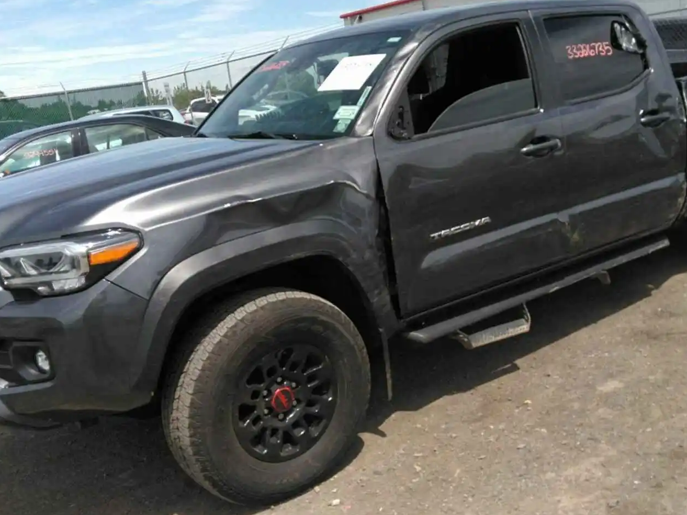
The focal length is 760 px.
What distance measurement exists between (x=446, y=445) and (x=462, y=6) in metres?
2.33

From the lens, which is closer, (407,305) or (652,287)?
(407,305)

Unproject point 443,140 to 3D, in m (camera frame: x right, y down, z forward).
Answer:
(0.46, -0.54, 3.46)

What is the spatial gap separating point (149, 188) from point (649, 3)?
2737cm

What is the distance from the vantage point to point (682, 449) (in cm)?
315

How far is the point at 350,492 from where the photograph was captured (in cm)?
318

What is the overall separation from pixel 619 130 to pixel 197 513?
2.88 meters

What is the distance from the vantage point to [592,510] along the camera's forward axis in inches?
112

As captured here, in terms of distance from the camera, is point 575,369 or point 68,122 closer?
point 575,369

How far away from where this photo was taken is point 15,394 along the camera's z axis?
2820mm

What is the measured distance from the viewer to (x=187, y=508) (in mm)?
3240

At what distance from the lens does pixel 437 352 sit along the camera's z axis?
14.7 feet

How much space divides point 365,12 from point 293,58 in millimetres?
35355

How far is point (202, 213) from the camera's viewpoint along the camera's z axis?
112 inches

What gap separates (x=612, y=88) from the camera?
13.6ft

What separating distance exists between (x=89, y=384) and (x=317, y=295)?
3.30 ft

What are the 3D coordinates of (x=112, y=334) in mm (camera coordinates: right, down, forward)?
(-808, 270, 2728)

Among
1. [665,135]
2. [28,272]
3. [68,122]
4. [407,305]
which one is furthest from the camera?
[68,122]

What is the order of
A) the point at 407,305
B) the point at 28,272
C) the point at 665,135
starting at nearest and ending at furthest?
1. the point at 28,272
2. the point at 407,305
3. the point at 665,135

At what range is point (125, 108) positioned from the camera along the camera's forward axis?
1855 cm

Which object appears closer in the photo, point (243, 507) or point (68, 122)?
point (243, 507)

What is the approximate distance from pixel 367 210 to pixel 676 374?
1.85 m

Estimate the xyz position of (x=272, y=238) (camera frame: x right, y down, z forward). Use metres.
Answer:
(-0.27, -0.07, 2.97)
